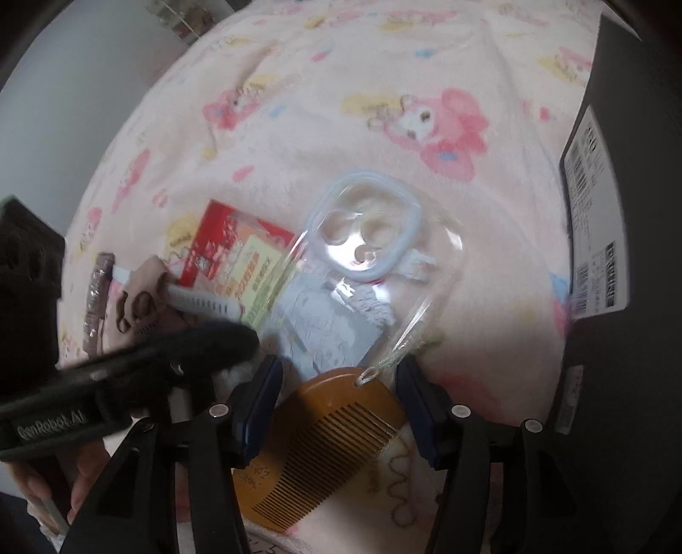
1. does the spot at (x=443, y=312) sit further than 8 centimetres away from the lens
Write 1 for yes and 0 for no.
1
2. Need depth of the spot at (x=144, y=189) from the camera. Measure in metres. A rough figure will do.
0.20 metres
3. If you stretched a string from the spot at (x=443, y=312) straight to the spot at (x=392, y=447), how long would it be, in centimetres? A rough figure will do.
6 centimetres
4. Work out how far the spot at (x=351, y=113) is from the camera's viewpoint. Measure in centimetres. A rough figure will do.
15 centimetres
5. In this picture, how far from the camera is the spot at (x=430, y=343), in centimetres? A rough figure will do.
10 centimetres
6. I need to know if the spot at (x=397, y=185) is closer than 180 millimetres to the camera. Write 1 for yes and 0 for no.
1
